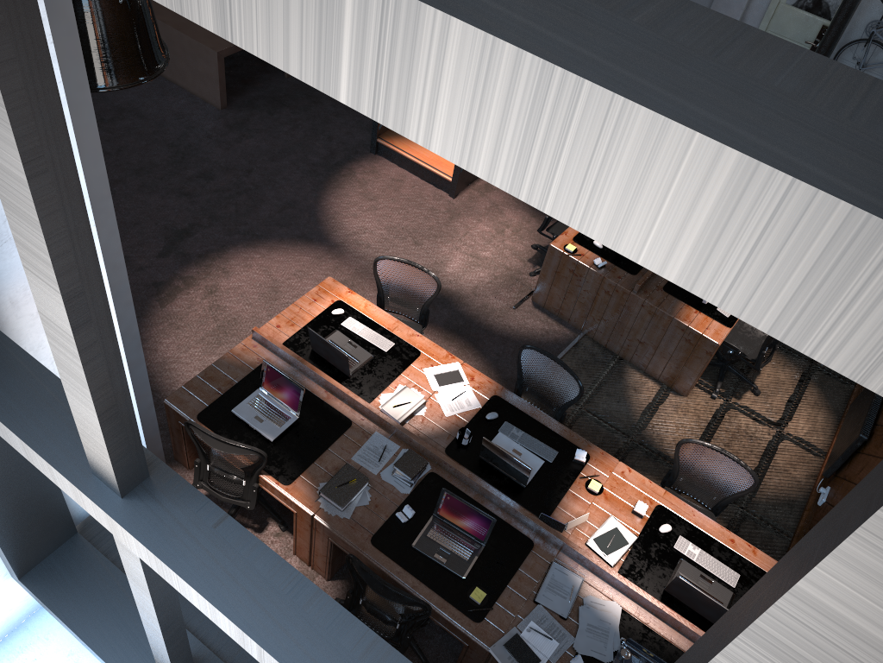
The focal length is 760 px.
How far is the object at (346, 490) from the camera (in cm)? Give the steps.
Edges: (326, 511), (365, 475)
Actual size ≈ 34.6 cm
Apparent size = √((365 - 326)² + (511 - 475)²) = 53 px
Depth = focal length · actual size / apparent size = 760 · 34.6 / 53 = 496.2 cm
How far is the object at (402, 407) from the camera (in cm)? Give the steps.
Edges: (415, 390), (390, 416)
Actual size ≈ 26.1 cm
Apparent size = √((415 - 390)² + (416 - 390)²) = 36 px
Depth = focal length · actual size / apparent size = 760 · 26.1 / 36 = 551.0 cm
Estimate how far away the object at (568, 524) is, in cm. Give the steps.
Edges: (539, 517), (588, 517)
Actual size ≈ 32.6 cm
Apparent size = 588 - 539 = 49 px
Depth = focal length · actual size / apparent size = 760 · 32.6 / 49 = 505.6 cm
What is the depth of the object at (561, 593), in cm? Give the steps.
Edges: (568, 569), (549, 609)
Actual size ≈ 27.3 cm
Apparent size = √((568 - 549)² + (609 - 569)²) = 44 px
Depth = focal length · actual size / apparent size = 760 · 27.3 / 44 = 471.5 cm
